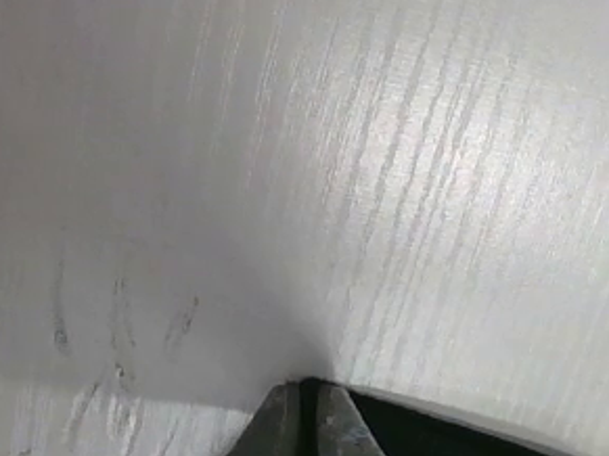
Q1. How far away from the viewer does the spot at pixel (237, 70) sit? Answer in cm.
A1. 12.9 centimeters from the camera.

Q2. What depth does the camera see the spot at pixel (47, 178) at? Answer in cm.
A2. Roughly 13.1 centimeters.

Q3. Depth to the spot at pixel (369, 130), please. Answer in cm.
A3. Maybe 13.4 centimeters.

Q4. Give an estimate of the distance between the spot at pixel (511, 145) and the spot at pixel (47, 178). Answer in cm.
A4. Approximately 7.6 centimeters.

Q5. How far is the spot at pixel (243, 74) from where the picture was taken? Answer in cm.
A5. I'd estimate 12.9 centimeters.

Q6. Between the spot at pixel (237, 70) and the spot at pixel (358, 65), what's the distance? Answer in cm.
A6. Just about 1.9 centimeters.

Q7. What distance is the spot at pixel (511, 145) from the camera at? Answer in cm.
A7. Estimated at 13.8 centimeters.

Q8. Estimate the distance from the camera to the spot at pixel (358, 65). Answer in cm.
A8. The depth is 13.1 centimeters.

